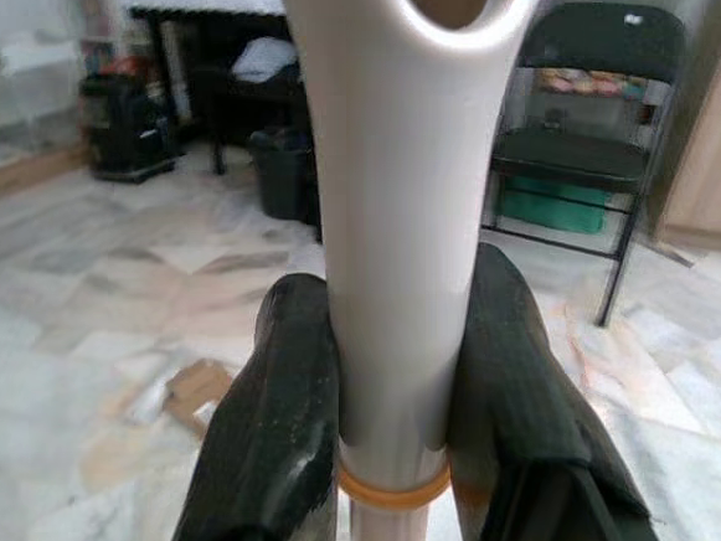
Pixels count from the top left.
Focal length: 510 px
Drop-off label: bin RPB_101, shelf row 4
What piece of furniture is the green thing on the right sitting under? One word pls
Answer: Chair
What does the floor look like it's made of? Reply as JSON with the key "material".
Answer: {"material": "marble"}
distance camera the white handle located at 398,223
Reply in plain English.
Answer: The white handle located at 398,223 has a depth from the camera of 6.1 centimetres.
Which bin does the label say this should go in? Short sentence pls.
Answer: It should go in bin RPB_101.
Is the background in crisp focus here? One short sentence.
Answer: No, the background is soft and blurry.
